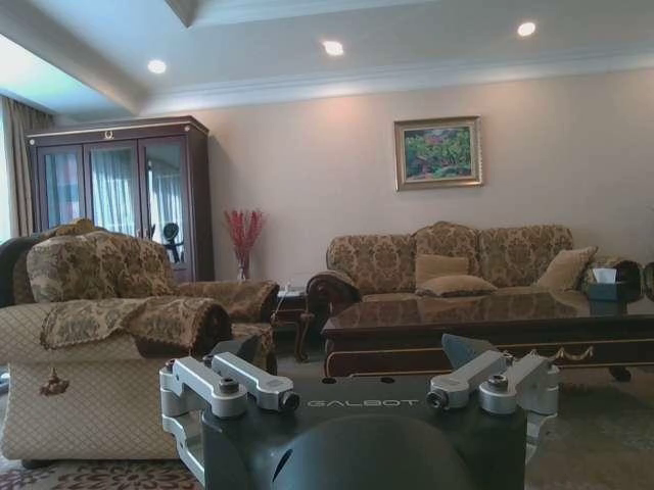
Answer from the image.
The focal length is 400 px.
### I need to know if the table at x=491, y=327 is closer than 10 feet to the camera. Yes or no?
Yes.

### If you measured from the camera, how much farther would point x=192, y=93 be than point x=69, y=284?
7.5 feet.

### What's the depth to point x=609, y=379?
7.4 feet.

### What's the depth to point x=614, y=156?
11.7 feet.

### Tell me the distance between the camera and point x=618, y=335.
5.1 feet.

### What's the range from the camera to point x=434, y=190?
12.1 feet.

